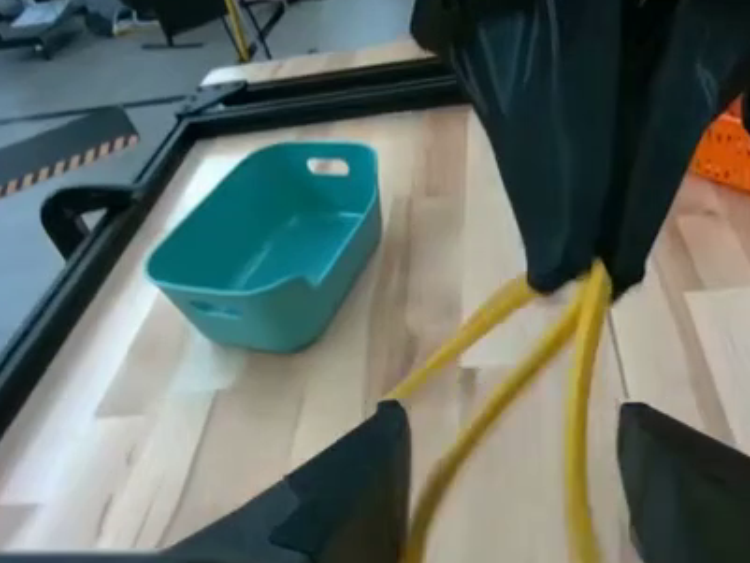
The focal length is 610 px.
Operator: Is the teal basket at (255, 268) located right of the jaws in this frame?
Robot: nope
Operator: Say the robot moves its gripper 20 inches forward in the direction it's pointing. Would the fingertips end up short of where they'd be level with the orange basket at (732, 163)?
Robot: nope
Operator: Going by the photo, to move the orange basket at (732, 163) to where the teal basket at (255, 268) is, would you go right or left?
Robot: left
